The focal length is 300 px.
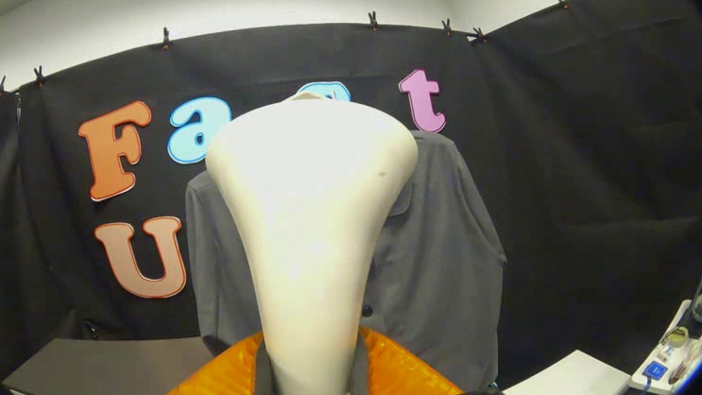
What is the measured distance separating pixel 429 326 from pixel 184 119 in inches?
42.06

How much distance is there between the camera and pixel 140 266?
36.49 inches

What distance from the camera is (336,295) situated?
106mm

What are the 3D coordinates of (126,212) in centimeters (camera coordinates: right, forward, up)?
(-82.1, 89.7, -6.5)

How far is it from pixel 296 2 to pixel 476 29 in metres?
1.007

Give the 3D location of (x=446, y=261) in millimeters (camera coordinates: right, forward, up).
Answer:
(152, 454, -114)

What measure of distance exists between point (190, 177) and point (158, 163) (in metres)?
0.140

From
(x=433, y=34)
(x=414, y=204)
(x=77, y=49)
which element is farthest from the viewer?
(x=433, y=34)

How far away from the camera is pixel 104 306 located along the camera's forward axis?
0.874 meters

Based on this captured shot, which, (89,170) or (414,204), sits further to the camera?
(89,170)

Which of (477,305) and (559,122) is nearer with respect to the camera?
(477,305)

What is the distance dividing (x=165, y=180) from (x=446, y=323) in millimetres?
1014

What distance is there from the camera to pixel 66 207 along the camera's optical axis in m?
0.791

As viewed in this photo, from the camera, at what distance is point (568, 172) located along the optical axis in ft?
3.434

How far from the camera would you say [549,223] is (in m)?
1.146

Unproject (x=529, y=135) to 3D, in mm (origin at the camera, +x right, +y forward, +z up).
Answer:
(841, 1206, 319)

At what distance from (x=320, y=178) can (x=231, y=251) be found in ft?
1.056

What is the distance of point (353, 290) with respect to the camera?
0.110 meters

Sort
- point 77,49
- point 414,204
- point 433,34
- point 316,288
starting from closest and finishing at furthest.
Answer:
1. point 316,288
2. point 414,204
3. point 77,49
4. point 433,34

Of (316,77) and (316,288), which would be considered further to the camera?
(316,77)

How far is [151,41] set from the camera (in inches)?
36.68

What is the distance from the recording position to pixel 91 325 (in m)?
0.844

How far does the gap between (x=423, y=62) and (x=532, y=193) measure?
85.0 centimetres
